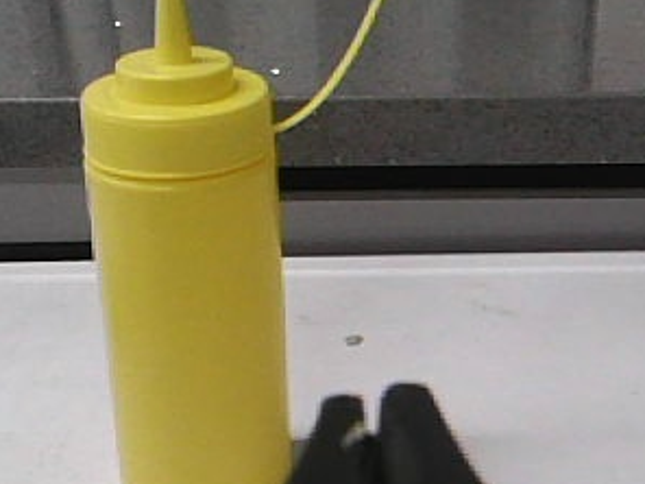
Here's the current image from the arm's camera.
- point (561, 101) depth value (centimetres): 55.8
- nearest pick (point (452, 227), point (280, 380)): point (280, 380)
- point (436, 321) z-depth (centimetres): 54.0
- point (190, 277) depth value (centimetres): 34.9
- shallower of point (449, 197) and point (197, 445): point (197, 445)
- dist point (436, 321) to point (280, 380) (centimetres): 16.5
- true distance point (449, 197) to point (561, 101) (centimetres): 8.3
